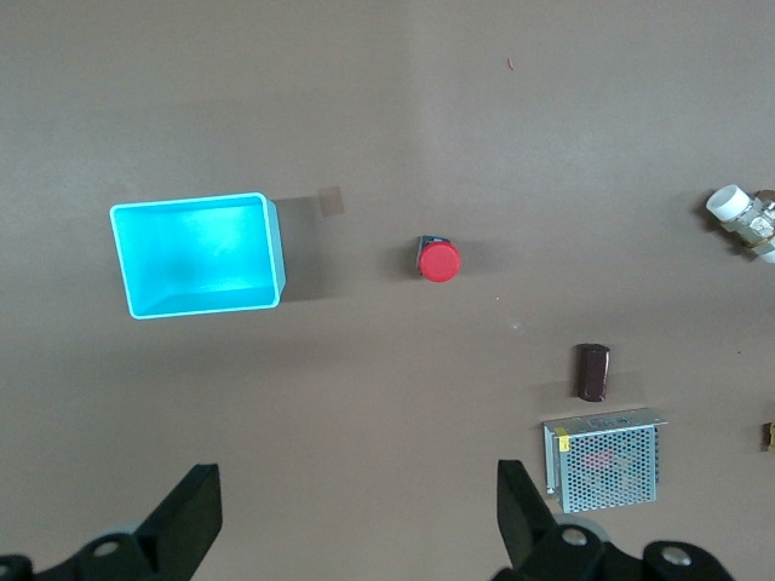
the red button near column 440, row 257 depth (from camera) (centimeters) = 43.6
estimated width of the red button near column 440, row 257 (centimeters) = 3.9
